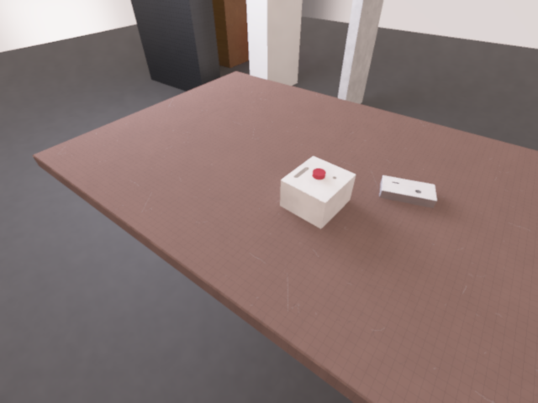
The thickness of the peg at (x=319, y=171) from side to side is 0.02 m.
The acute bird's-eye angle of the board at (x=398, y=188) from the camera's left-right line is 18 degrees.
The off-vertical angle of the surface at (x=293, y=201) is 0 degrees.
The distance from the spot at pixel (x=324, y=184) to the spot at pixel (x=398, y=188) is 0.15 m.
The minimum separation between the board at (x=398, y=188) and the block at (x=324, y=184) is 0.05 m.
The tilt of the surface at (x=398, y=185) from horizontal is 1 degree.
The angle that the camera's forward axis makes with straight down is 48 degrees.
